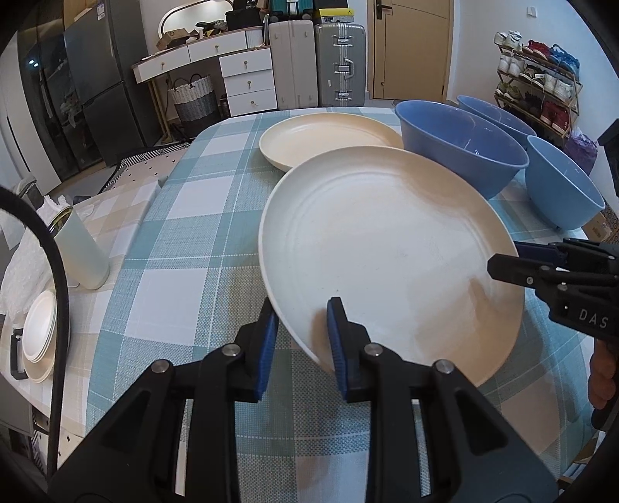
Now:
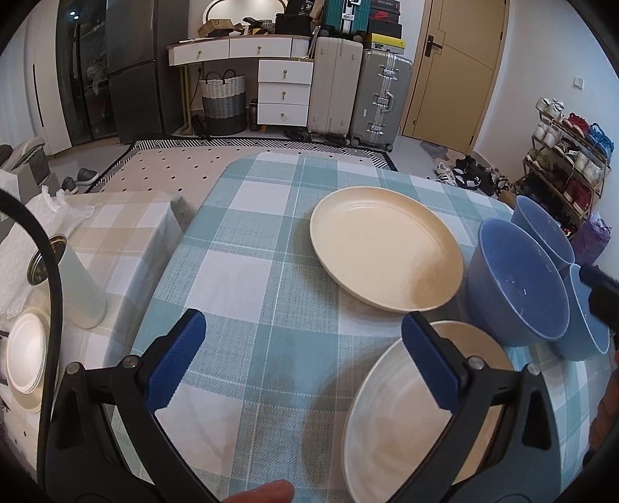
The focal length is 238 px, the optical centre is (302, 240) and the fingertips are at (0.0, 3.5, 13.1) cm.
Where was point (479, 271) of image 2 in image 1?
[409, 133]
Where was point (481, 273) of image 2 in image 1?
[412, 134]
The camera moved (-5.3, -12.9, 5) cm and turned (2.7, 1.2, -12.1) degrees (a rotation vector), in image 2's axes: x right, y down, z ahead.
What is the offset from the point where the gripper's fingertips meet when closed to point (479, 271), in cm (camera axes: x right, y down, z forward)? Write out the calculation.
Same point in image 1: (409, 133)
Lens distortion: too large to triangulate
Depth ≈ 21.4 cm
Right of the camera ≈ 20.2 cm
Down from the camera ≈ 3.5 cm
Offset = (right, down, depth) - fingertips = (20.2, 3.5, 21.4) - (0.0, 3.5, 13.1) = (20.2, 0.0, 8.3) cm
Between the fingers? no
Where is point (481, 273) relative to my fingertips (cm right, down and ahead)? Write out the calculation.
Same point in image 1: (412, 134)
Lens distortion: too large to triangulate
Depth ≈ 20.6 cm
Right of the camera ≈ 20.0 cm
Down from the camera ≈ 3.7 cm
Offset = (right, down, depth) - fingertips = (20.0, 3.7, 20.6) - (0.0, 3.5, 13.1) = (20.0, 0.2, 7.5) cm
Between the fingers? no
